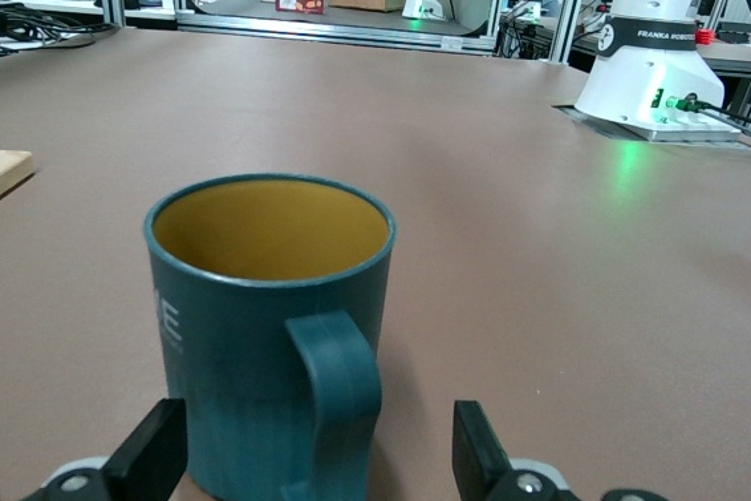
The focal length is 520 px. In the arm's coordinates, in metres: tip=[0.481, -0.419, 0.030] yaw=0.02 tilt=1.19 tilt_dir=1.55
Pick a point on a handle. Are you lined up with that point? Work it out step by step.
Handle: at (339, 405)
Going straight down, the gripper lands at: (320, 414)
Offset right in the image ≈ 0.004 m
Offset up in the image ≈ -0.025 m
Image right, in the arm's axes = (cos(yaw), sin(yaw)) = (cos(0.02), sin(0.02)) = (1.000, 0.020)
Image up, in the arm's axes = (-sin(yaw), cos(yaw)) = (-0.020, 1.000)
Move = offset right × image right + offset up × image up = 0.004 × (1.000, 0.020) + (-0.025) × (-0.020, 1.000) = (0.005, -0.025) m
New position = tip + move = (0.481, -0.419) + (0.005, -0.025) = (0.486, -0.444) m
Distance to move = √(0.005² + (-0.025)²) = 0.025 m
Lined up (within 0.02 m)? 0.025 ≥ 0.02, so no
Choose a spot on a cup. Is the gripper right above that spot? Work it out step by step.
Cup: at (255, 334)
Going straight down, the gripper lands at: (320, 414)
Offset right in the image ≈ -0.019 m
Offset up in the image ≈ -0.008 m, ignoring height (the point only appears above the landing spot because of the viewpoint)
Image right, in the arm's axes = (cos(yaw), sin(yaw)) = (cos(0.02), sin(0.02)) = (1.000, 0.020)
Image up, in the arm's axes = (-sin(yaw), cos(yaw)) = (-0.020, 1.000)
Move = offset right × image right + offset up × image up = -0.019 × (1.000, 0.020) + (-0.008) × (-0.020, 1.000) = (-0.019, -0.008) m
New position = tip + move = (0.481, -0.419) + (-0.019, -0.008) = (0.462, -0.427) m
Distance to move = √((-0.019)² + (-0.008)²) = 0.021 m
Lined up (within 0.02 m)? 0.021 ≥ 0.02, so no
